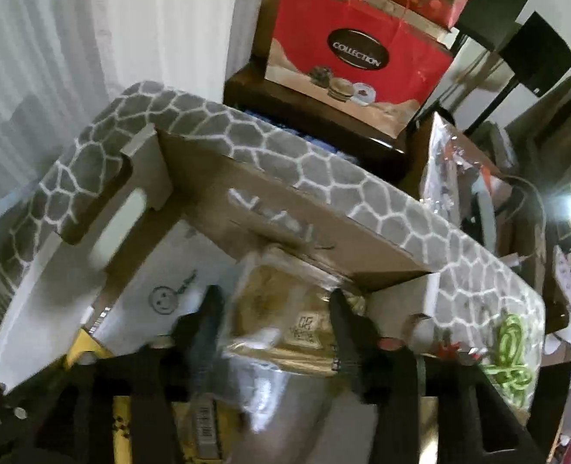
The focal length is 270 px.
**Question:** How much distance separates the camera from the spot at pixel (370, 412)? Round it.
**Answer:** 10 centimetres

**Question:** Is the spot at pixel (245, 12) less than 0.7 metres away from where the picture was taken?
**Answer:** yes

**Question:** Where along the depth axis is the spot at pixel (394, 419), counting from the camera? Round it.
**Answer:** 5 centimetres

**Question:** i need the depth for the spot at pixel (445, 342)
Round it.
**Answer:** 18 centimetres

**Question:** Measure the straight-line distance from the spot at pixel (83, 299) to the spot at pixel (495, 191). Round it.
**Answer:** 81 centimetres

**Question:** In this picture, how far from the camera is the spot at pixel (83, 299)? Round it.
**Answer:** 12 centimetres

